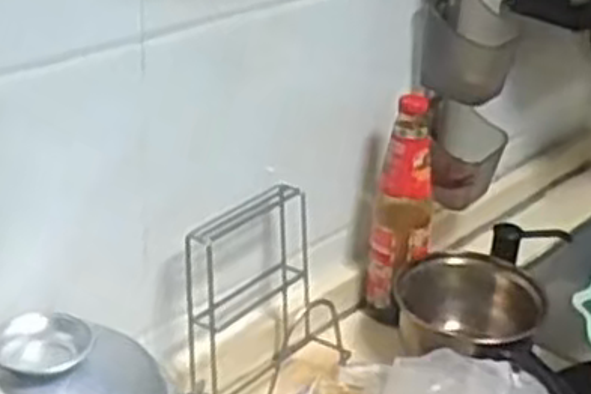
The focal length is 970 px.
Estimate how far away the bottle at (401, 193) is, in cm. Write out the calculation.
Edges: (420, 92), (386, 323)
Real span ≈ 27.1 cm
Span in pixels = √((420 − 386)² + (323 − 92)²) = 233 px
Distance = focal length × real span / span in pixels = 970 × 27.1 / 233 = 112.8 cm
